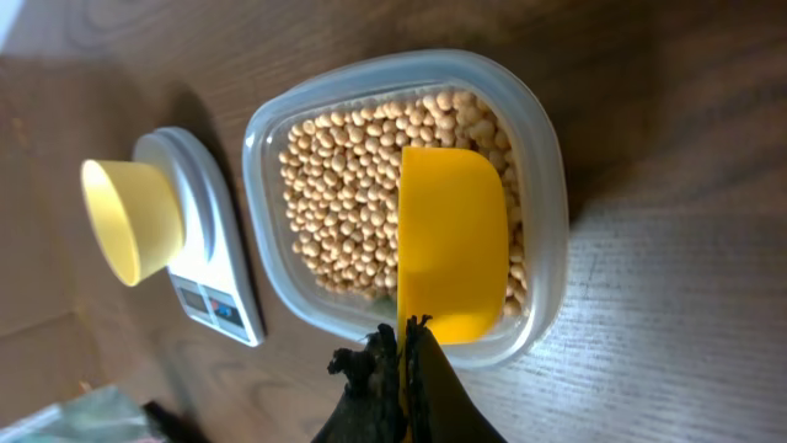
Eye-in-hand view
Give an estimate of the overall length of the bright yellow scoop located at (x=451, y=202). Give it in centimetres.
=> 6.0 centimetres.
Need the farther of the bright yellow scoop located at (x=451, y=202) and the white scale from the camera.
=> The white scale.
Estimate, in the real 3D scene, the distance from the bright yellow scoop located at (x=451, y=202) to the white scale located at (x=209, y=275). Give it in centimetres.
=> 34.8 centimetres.
